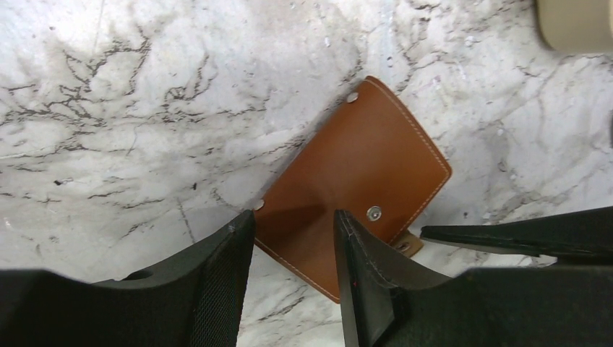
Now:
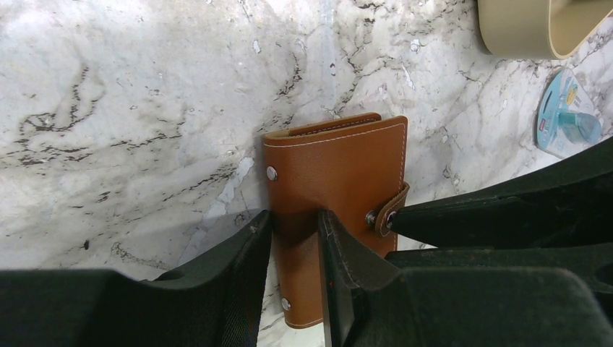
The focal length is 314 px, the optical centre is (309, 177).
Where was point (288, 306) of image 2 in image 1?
hidden
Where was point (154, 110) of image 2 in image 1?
[248, 89]
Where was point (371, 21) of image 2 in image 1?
[427, 20]
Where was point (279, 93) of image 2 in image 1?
[343, 80]
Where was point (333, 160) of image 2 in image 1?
[386, 137]
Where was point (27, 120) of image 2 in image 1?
[169, 91]
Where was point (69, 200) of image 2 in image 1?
[187, 151]
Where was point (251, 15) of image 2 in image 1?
[324, 17]
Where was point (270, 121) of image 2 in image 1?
[334, 102]
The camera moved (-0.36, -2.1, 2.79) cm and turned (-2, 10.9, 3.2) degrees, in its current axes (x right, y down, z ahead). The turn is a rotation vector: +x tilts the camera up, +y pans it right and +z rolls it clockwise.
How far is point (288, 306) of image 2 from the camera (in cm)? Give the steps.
Match in image 1: hidden, so can't triangulate
Depth ≈ 16.5 cm
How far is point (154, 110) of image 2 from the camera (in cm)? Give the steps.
Match in image 1: (248, 89)
Lens distortion: small
Without the rotation = (248, 89) rotated by (2, -10.9, -3.2) degrees = (176, 77)
Shift in y = 77 - 110 = -33 px
Pixels from centre = 77 - 177 = -100 px
Depth = (focal length · move down - pixels from centre · move ahead) / shift = (314 · (-2.1) - (-100) · 2.79) / (-33) = (-659.4 - (-279)) / (-33) = -380.4 / (-33) = 11.5 cm
